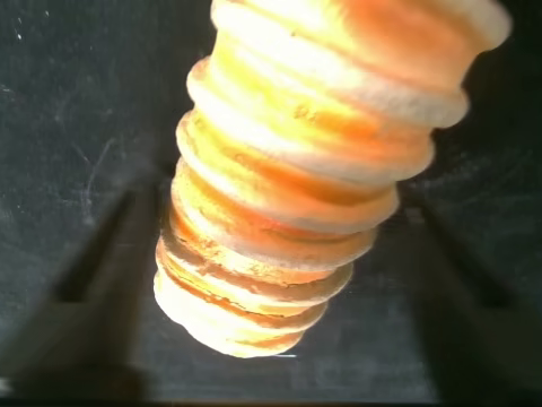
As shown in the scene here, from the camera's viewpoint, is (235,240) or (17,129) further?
(17,129)

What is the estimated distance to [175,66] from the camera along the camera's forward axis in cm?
10.0

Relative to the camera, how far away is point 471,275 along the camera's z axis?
0.09m

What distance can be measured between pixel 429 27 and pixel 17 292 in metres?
0.21

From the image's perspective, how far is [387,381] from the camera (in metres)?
0.23

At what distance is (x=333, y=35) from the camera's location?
0.07 meters

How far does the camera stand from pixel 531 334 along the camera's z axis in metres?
0.08

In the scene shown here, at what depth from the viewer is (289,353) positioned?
21.2 cm

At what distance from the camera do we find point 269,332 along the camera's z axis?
11.3cm

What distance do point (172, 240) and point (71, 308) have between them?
0.114ft

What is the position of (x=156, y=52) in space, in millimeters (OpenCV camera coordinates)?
(-31, -41, 97)

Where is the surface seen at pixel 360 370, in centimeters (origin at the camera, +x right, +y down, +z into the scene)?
(5.3, 10.0, 22.3)

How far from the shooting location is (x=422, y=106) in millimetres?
77

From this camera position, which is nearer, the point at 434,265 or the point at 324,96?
the point at 324,96

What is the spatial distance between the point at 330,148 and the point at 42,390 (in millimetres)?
73

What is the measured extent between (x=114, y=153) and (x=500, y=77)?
0.12 meters

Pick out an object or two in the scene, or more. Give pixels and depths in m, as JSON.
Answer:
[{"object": "roll", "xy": [317, 170], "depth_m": 0.080}]

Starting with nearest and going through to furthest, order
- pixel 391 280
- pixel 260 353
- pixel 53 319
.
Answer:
pixel 53 319 → pixel 260 353 → pixel 391 280
